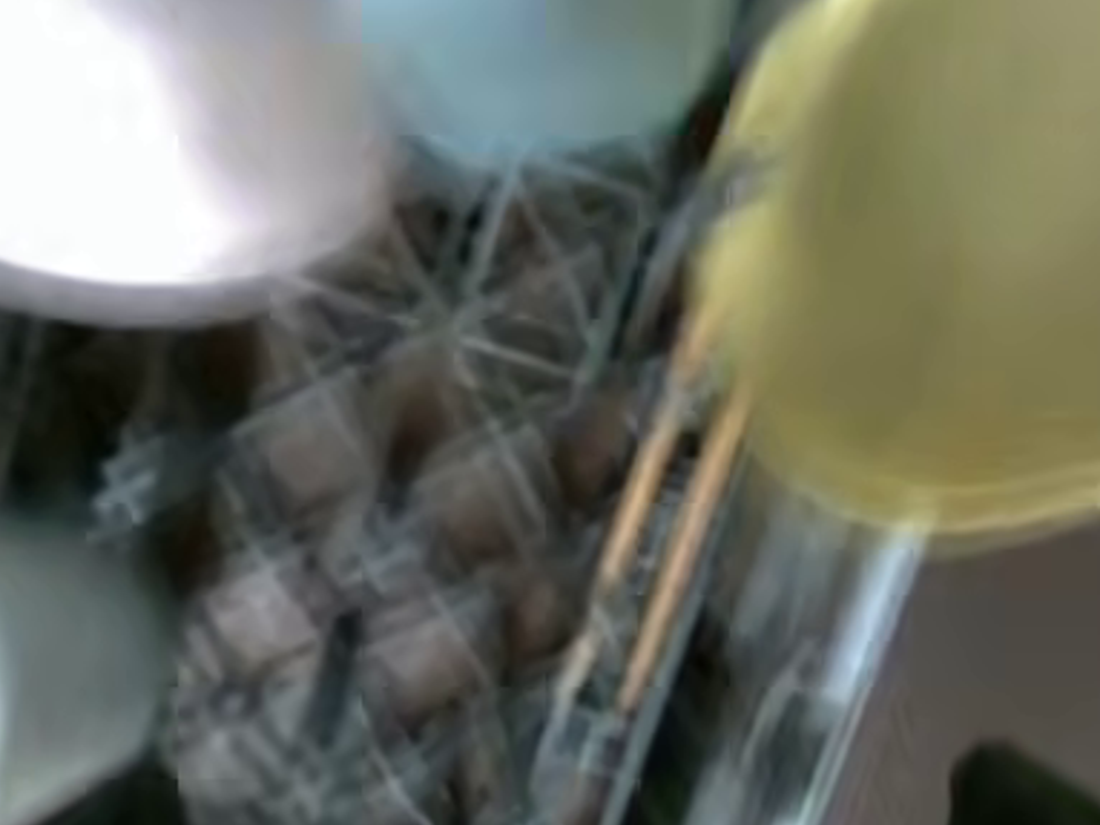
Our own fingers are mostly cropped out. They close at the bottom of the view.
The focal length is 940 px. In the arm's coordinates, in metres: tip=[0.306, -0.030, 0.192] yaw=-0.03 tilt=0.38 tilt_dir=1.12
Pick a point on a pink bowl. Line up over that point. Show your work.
Pink bowl: pixel (87, 125)
Going straight down, the gripper lands at: (448, 510)
Gap right in the picture ≈ -0.069 m
Gap up in the picture ≈ 0.085 m
Picture right, in the arm's axes = (cos(yaw), sin(yaw)) = (cos(-0.03), sin(-0.03)) = (1.000, -0.030)
Picture up, in the arm's axes = (-sin(yaw), cos(yaw)) = (0.030, 1.000)
Move = gap right · picture right + gap up · picture up = -0.069 · (1.000, -0.030) + 0.085 · (0.030, 1.000) = (-0.066, 0.087) m
New position = tip + move = (0.306, -0.030) + (-0.066, 0.087) = (0.240, 0.057) m
Length of the move = √((-0.066)² + 0.087²) = 0.109 m
Lined up before the move (within 0.02 m)? 0.109 ≥ 0.02, so no
